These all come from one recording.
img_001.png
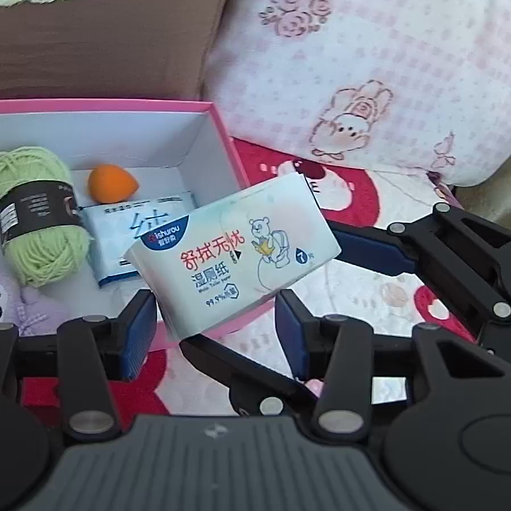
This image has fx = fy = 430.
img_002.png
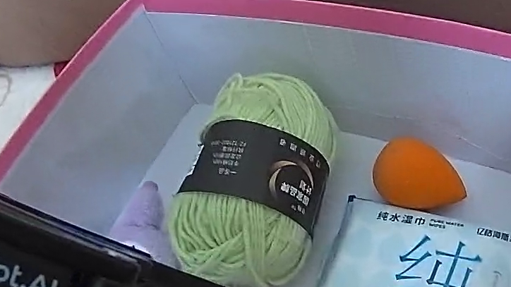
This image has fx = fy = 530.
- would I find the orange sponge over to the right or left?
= right
